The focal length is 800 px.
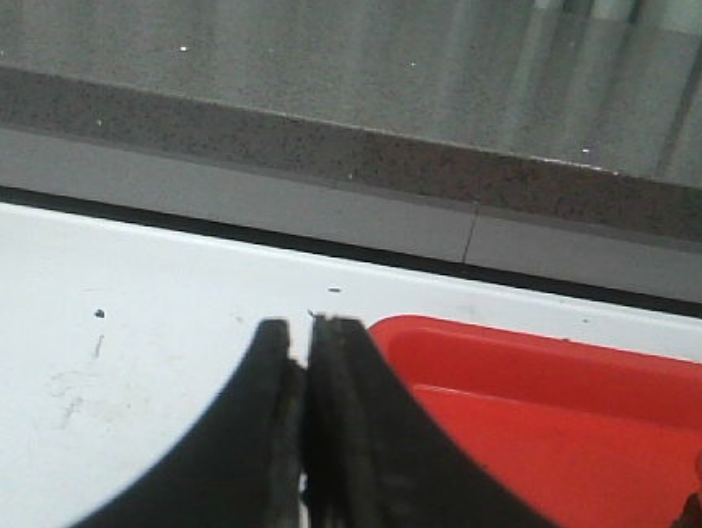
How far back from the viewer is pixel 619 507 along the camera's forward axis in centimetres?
39.0

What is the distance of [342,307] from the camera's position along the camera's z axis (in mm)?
499

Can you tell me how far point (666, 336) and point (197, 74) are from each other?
0.36m

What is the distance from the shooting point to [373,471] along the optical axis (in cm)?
8.0

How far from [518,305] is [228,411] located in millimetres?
468

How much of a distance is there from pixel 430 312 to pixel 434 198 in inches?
3.05

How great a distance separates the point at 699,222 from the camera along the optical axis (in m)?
0.54

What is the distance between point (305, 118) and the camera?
50.7cm

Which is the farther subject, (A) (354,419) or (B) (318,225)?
(B) (318,225)

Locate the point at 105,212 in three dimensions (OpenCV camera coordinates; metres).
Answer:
(-0.171, -0.035, 0.547)

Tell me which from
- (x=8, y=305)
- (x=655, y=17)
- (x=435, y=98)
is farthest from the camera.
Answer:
(x=655, y=17)

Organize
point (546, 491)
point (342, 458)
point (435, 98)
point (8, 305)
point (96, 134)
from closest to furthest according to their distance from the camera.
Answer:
point (342, 458), point (546, 491), point (8, 305), point (96, 134), point (435, 98)

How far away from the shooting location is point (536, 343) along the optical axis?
444mm

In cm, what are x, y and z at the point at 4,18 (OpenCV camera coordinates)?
(-26.2, -18.5, 58.2)

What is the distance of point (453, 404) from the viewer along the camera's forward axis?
1.423 ft

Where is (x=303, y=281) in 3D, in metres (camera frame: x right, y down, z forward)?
(-0.031, 0.011, 0.517)

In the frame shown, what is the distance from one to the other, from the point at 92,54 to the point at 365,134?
0.20m

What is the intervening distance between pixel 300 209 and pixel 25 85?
196 millimetres

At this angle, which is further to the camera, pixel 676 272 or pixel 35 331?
pixel 676 272

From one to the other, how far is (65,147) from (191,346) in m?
0.18

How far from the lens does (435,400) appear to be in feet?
1.42

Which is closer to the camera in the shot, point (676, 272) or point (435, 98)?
point (676, 272)

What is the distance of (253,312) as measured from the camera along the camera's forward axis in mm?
474
